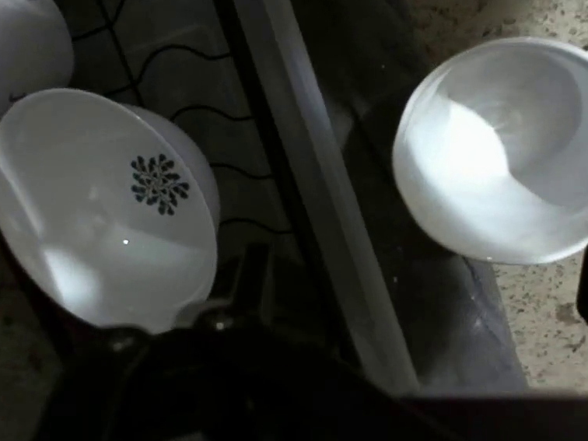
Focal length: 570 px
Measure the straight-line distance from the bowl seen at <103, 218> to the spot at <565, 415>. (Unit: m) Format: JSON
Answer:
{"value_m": 0.333}
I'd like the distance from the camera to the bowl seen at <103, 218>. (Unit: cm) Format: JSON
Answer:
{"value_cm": 37.7}
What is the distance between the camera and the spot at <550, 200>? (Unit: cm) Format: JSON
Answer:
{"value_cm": 30.2}
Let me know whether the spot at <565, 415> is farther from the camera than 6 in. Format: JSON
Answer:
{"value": false}
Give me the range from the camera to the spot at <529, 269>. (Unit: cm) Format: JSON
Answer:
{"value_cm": 37.2}
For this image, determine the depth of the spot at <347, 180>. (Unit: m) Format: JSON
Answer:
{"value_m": 0.339}
